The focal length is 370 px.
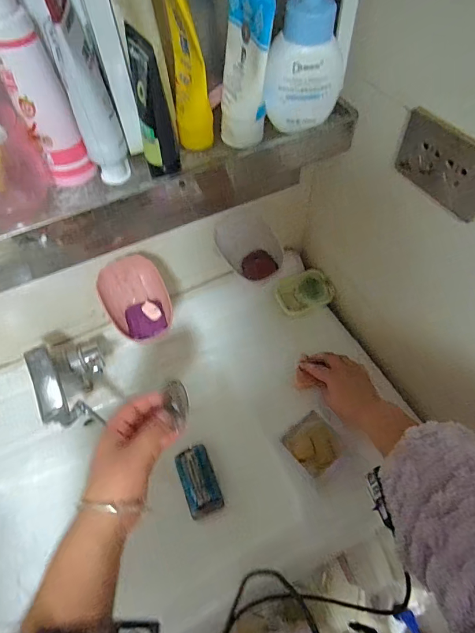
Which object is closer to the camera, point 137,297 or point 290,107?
point 290,107

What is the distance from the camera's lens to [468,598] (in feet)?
0.893

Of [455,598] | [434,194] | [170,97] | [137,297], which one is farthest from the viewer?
[137,297]

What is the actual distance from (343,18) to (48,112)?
289 mm

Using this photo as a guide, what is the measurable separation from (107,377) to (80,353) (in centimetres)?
9.0

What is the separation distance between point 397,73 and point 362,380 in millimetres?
405

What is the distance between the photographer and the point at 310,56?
34.5 cm

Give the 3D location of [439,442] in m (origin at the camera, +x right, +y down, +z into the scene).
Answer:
(0.205, 0.128, 0.376)

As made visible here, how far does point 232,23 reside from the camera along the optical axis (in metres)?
0.340

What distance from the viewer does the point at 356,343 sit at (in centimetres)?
67.0

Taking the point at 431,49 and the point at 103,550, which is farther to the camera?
the point at 431,49

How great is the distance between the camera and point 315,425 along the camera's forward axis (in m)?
0.570

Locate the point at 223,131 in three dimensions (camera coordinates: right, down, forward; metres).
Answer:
(-0.015, -0.199, 0.399)

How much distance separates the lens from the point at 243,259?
56.2 cm

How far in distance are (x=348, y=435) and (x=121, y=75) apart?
1.653ft

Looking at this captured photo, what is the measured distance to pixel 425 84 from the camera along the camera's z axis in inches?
15.58

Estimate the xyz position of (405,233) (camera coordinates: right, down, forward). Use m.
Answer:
(0.223, -0.110, 0.492)

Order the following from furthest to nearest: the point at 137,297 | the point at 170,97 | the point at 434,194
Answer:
the point at 137,297 > the point at 434,194 > the point at 170,97

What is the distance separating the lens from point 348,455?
0.520 metres

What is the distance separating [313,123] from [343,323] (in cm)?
38.9

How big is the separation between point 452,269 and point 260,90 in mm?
295

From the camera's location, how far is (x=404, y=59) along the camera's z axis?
1.334 feet

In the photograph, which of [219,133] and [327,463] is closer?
[219,133]
